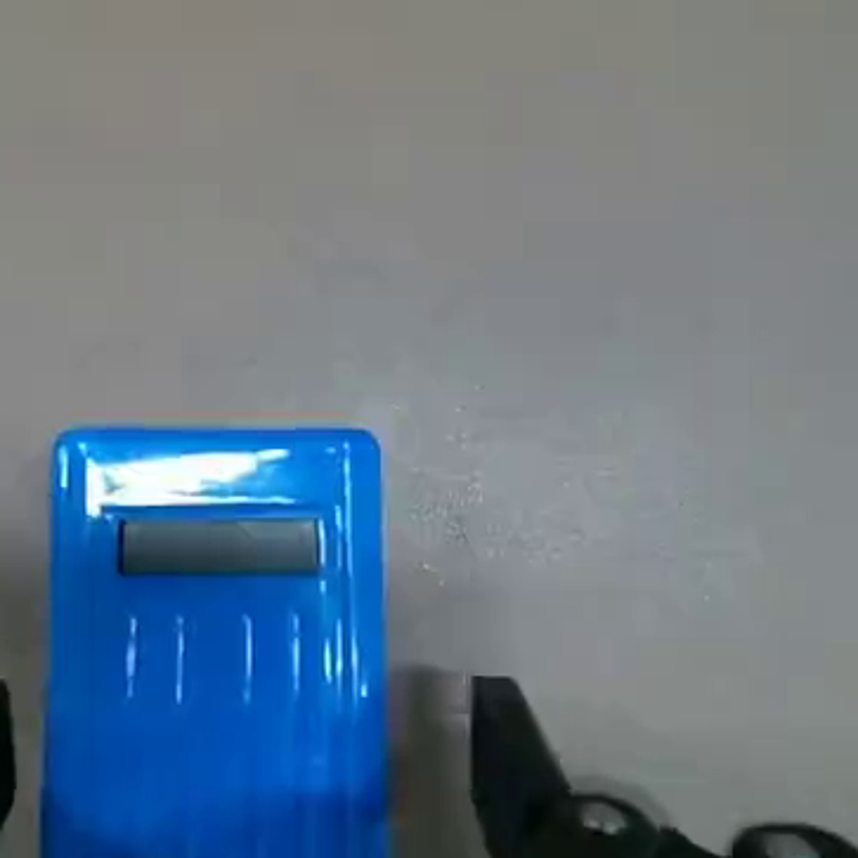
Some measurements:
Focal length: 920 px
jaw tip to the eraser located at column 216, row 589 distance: 3.2 cm
